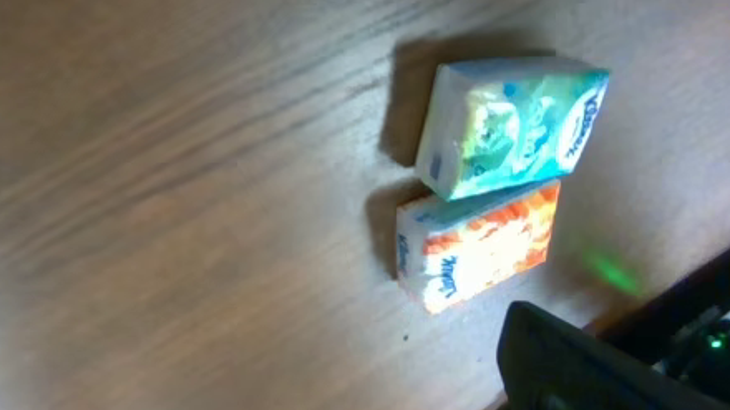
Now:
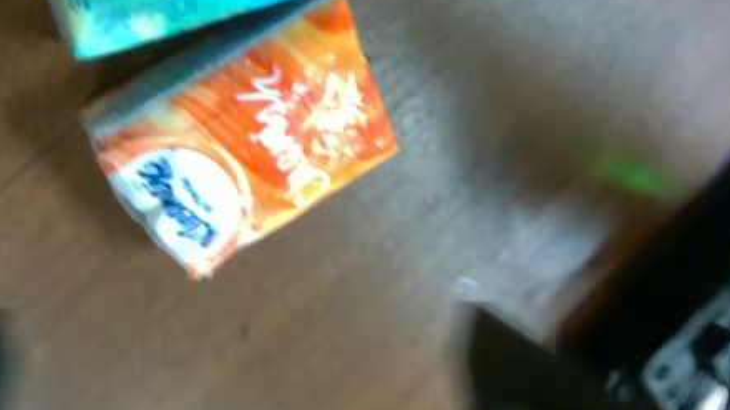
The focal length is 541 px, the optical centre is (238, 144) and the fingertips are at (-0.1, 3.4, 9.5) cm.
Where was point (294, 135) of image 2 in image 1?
[510, 249]
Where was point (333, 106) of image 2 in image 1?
[531, 237]
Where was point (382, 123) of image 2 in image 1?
[545, 247]
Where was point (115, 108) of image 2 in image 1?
[435, 219]
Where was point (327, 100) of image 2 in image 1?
[531, 233]
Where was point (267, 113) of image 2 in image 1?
[506, 237]
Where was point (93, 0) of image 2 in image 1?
[472, 178]
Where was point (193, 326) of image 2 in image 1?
[386, 329]
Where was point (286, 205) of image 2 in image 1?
[489, 283]
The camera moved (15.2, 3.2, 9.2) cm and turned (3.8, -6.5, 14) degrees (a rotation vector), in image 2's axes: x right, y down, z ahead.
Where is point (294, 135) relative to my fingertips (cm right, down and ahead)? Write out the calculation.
In image 1: (510, 249)
Lens distortion: small
Without the rotation = (510, 249) rotated by (-3.8, 6.5, -14) degrees = (619, 212)
Disparity in x = 619 - 294 = 325 px
Pixels from centre = 619 - 238 = 381 px
Depth = (focal length * move right - pixels from centre * move ahead) / disparity = (541 * 15.2 - 381 * 9.2) / 325 = (8223.2 - 3505.2) / 325 = 4718 / 325 = 14.5 cm
Right of the camera = (x - centre x) * depth / focal length = (294 - 238) * 14.5 / 541 = 1.5 cm
Down from the camera = (y - centre y) * depth / focal length = (135 - 144) * 14.5 / 541 = -0.2 cm
From the fingertips = (right, down, depth) - fingertips = (1.5, -0.2, 14.5) - (-0.1, 3.4, 9.5) = (1.6, -3.6, 5.0) cm
Is that point where the fingertips would close? no
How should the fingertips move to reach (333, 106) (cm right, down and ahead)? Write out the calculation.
In image 1: (531, 237)
Lens distortion: small
Without the rotation = (531, 237) rotated by (-3.8, 6.5, -14) degrees = (639, 194)
Disparity in x = 639 - 333 = 306 px
Pixels from centre = 639 - 238 = 401 px
Depth = (focal length * move right - pixels from centre * move ahead) / disparity = (541 * 15.2 - 401 * 9.2) / 306 = (8223.2 - 3689.2) / 306 = 4534 / 306 = 14.8 cm
Right of the camera = (x - centre x) * depth / focal length = (333 - 238) * 14.8 / 541 = 2.6 cm
Down from the camera = (y - centre y) * depth / focal length = (106 - 144) * 14.8 / 541 = -1.0 cm
From the fingertips = (right, down, depth) - fingertips = (2.6, -1.0, 14.8) - (-0.1, 3.4, 9.5) = (2.7, -4.4, 5.3) cm
Is that point where the fingertips would close? no
